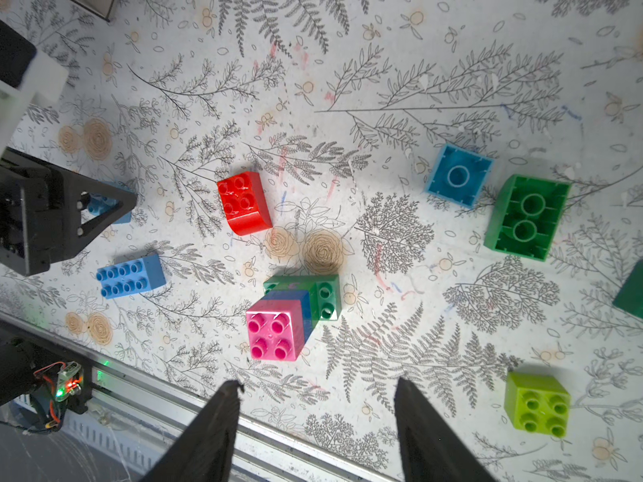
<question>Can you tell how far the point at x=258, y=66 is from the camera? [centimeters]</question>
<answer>22.5 centimeters</answer>
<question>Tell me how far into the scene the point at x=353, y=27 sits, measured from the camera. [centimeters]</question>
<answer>20.3 centimeters</answer>
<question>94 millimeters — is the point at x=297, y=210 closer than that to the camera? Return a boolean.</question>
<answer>false</answer>
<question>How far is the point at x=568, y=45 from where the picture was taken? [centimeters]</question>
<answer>17.5 centimeters</answer>
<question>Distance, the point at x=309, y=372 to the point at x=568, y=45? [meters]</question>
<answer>0.299 meters</answer>
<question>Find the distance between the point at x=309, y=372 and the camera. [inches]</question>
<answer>10.1 inches</answer>
